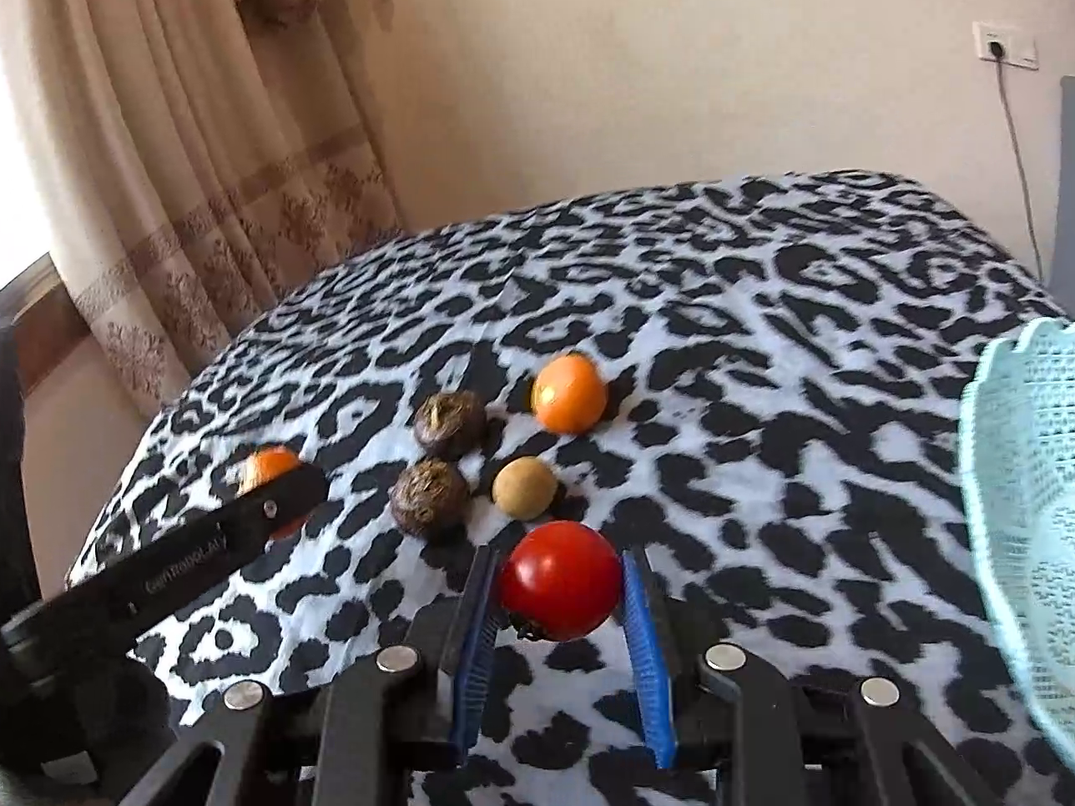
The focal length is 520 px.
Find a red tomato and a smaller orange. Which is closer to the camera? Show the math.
Red tomato: pixel (563, 574), depth ≈ 11.2 cm
Smaller orange: pixel (568, 397), depth ≈ 24.5 cm
Compare the depths: 11.2 < 24.5
Closer to the camera: red tomato
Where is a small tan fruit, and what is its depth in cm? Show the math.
Position in the image: (527, 484)
Edges: (506, 513), (544, 462)
Apparent span = sqrt((544 - 506)^2 + (513 - 462)^2) = 64 px
Physical span ≈ 2.8 cm
Distance from the camera = focal length * physical span / apparent span = 520 * 2.8 / 64 = 22.8 cm
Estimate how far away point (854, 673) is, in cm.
13.8
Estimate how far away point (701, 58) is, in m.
0.810
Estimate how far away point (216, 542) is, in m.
0.119
